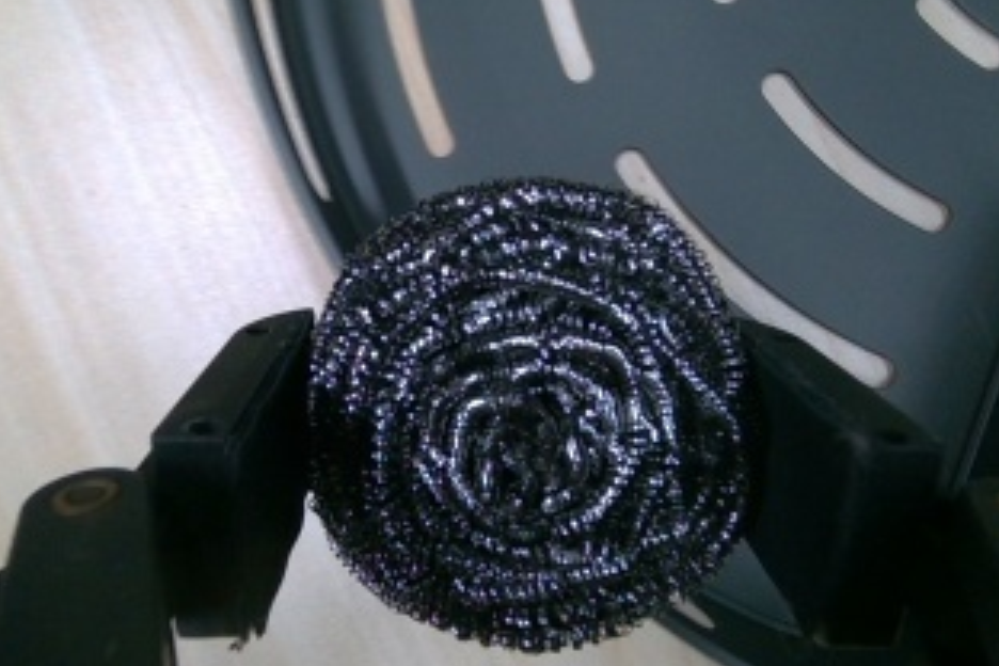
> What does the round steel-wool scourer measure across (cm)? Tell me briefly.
About 4.5 centimeters across.
